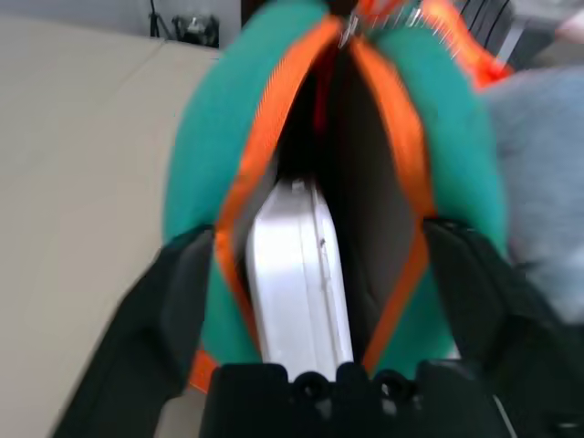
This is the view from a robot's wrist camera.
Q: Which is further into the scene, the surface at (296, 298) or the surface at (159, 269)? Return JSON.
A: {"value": "surface at (296, 298)"}
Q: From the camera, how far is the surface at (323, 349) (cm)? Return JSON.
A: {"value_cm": 13.4}
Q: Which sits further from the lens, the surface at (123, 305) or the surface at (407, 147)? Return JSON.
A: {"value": "surface at (407, 147)"}
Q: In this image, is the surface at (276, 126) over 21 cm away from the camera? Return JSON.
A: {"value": false}
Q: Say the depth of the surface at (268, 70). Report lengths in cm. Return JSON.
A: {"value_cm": 12.8}
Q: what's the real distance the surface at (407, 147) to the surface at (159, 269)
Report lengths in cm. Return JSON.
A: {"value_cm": 8.2}
